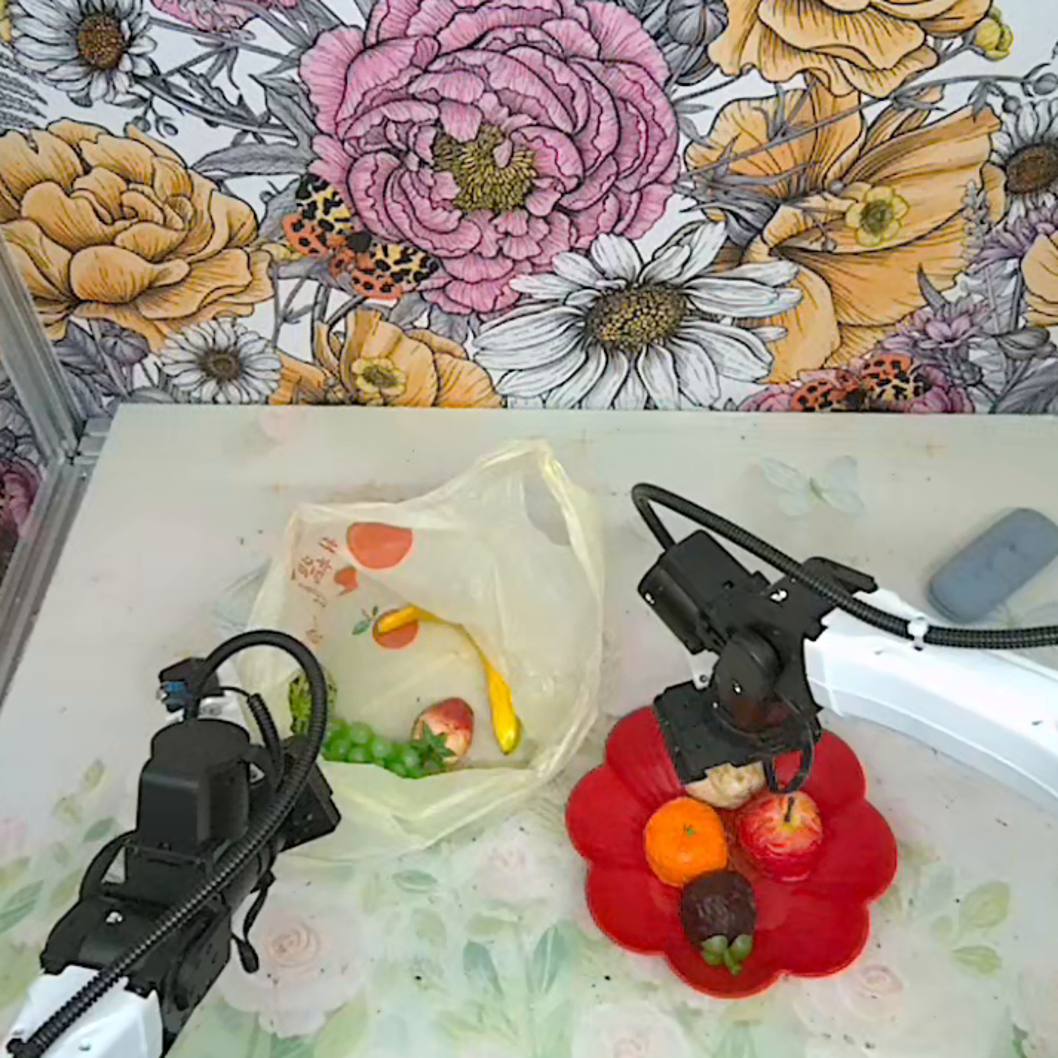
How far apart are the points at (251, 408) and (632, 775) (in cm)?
61.2
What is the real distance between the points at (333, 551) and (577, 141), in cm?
43.1
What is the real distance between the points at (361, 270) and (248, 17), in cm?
26.3
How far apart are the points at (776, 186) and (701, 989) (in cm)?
70.8
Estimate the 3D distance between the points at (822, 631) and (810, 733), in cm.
21.0
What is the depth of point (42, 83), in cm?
97.4
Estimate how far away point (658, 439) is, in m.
1.242
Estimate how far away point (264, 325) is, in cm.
117.7
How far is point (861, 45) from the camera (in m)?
0.956
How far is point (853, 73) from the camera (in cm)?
97.4
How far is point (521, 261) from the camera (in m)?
1.119
